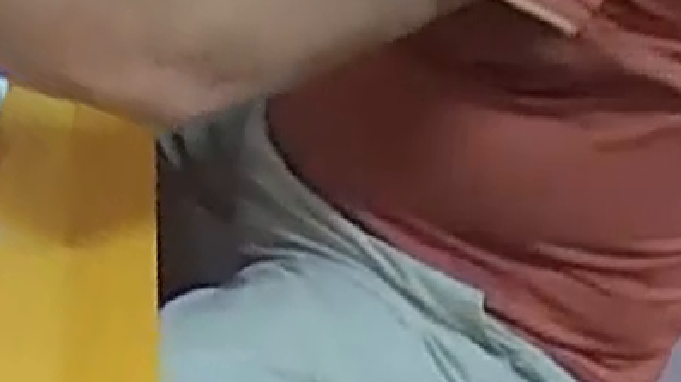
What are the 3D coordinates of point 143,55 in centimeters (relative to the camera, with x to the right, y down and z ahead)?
(-8.4, -5.7, 52.8)

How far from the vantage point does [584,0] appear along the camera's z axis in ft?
1.878

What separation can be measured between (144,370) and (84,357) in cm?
3.4

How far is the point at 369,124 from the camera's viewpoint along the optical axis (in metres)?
0.742

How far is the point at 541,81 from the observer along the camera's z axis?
0.669 metres

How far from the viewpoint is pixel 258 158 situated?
817 mm

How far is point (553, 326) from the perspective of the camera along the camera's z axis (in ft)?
2.431

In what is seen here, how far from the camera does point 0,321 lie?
0.684 meters

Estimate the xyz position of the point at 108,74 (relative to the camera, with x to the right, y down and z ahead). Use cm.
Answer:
(-10.2, -5.1, 54.6)

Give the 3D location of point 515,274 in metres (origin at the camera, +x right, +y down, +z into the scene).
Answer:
(0.100, 0.048, 0.729)

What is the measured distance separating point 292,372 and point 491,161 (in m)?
0.172

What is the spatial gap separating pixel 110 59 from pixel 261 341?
0.223 metres

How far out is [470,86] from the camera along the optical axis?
2.237 ft

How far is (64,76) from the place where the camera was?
569mm

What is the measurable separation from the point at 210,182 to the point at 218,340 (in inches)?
14.27

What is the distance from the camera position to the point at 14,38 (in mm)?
580

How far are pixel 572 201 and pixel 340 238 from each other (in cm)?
14.0

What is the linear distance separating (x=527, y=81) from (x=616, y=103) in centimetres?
4.7
